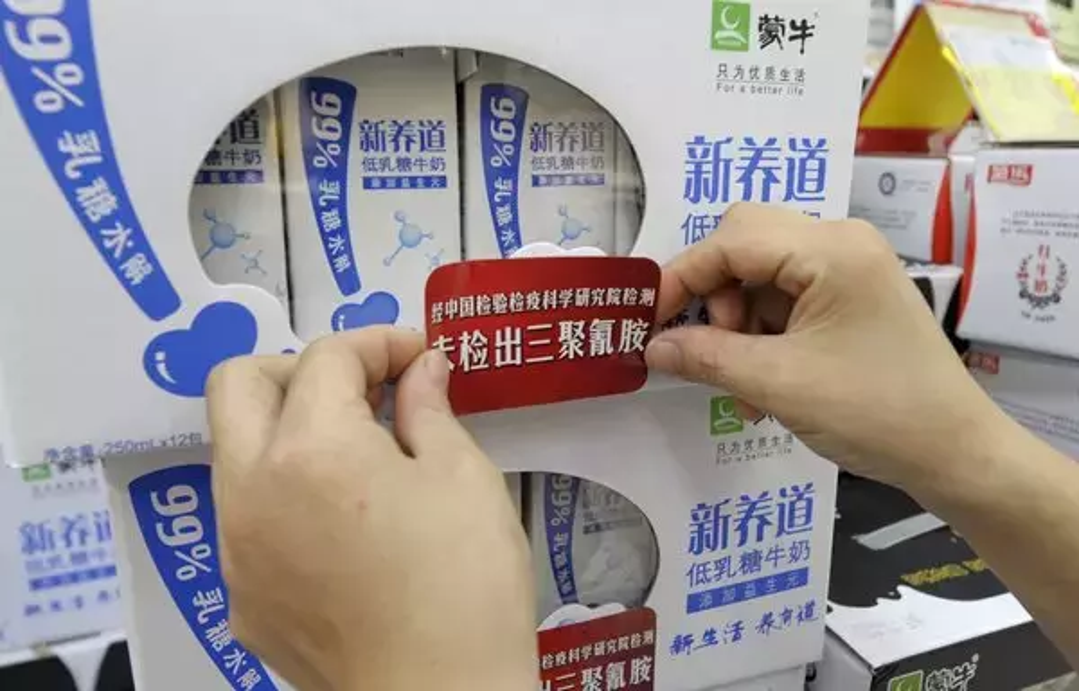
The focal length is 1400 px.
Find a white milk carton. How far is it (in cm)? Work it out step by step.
Location: (369, 186)
Opposite edges: (351, 326), (387, 53)
Apparent span = sqrt((387 - 351)**2 + (326 - 53)**2) = 275 px
Actual span ~ 10.2 cm
Depth = focal length * actual span / apparent span = 1400 * 10.2 / 275 = 51.9 cm
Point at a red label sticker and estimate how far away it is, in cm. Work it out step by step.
Location: (542, 328)
Opposite edges: (428, 339), (655, 315)
Apparent span = sqrt((655 - 428)**2 + (339 - 315)**2) = 228 px
Actual span ~ 8.2 cm
Depth = focal length * actual span / apparent span = 1400 * 8.2 / 228 = 50.4 cm
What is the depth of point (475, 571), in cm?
41.8
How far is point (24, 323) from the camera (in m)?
0.454
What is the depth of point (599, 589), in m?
0.593
